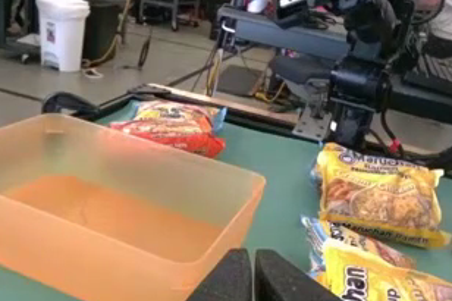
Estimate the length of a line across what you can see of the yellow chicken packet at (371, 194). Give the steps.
Physical size ~ 13.3 cm
Edge pixels: (320, 182), (441, 211)
Size in the image = sqrt((441 - 320)**2 + (211 - 182)**2) = 124 px
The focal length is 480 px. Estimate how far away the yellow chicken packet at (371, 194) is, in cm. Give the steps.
Distance = focal length * physical size / size in the image = 480 * 13.3 / 124 = 51.5 cm
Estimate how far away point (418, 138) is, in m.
0.99
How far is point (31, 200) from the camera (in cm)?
46.6
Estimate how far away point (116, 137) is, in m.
0.49
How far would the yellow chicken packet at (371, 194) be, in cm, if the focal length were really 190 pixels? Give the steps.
Distance = focal length * physical size / size in the image = 190 * 13.3 / 124 = 20.4 cm
